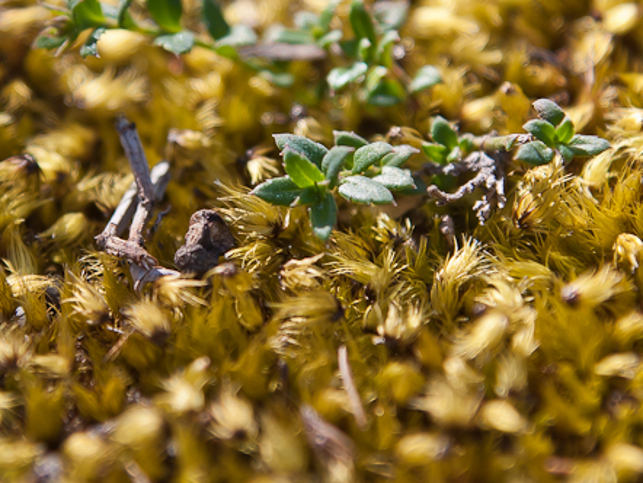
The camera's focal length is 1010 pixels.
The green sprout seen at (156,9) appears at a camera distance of 10.5 cm.
